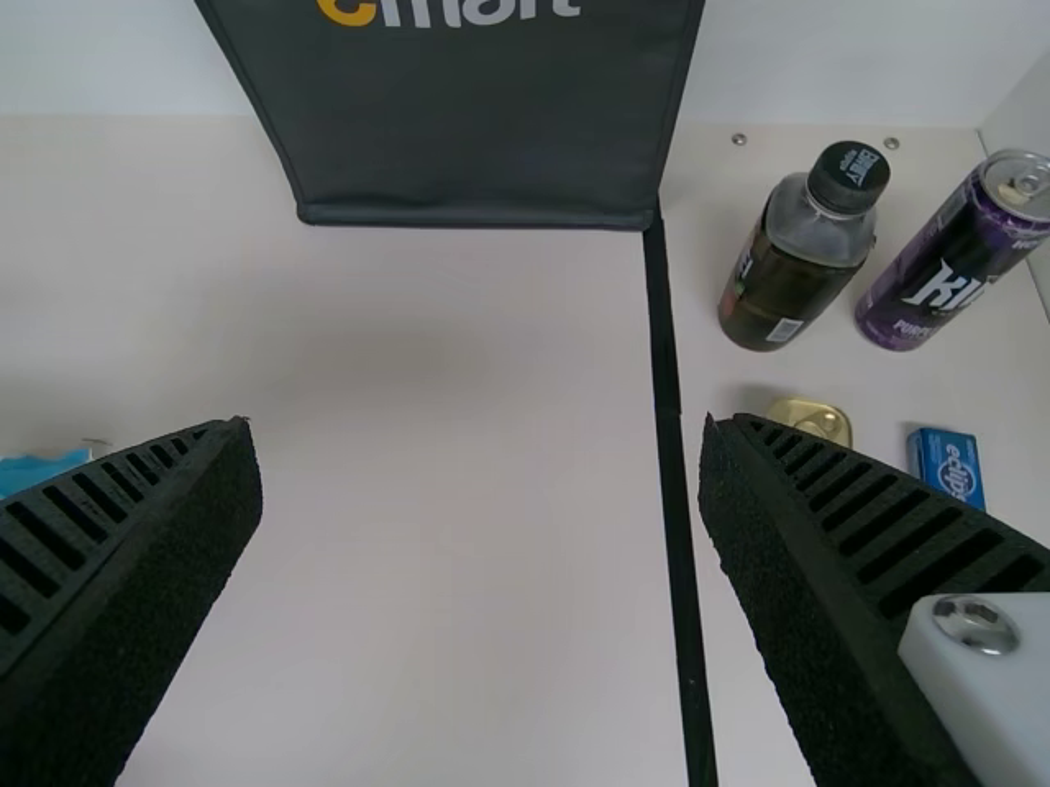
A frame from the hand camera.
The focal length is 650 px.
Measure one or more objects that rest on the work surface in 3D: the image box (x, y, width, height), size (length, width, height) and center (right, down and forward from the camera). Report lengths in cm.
plastic bottle: [719, 141, 172, 210]; [6.4, 5.1, 16.7]; [17.6, -8.4, 43.0] cm

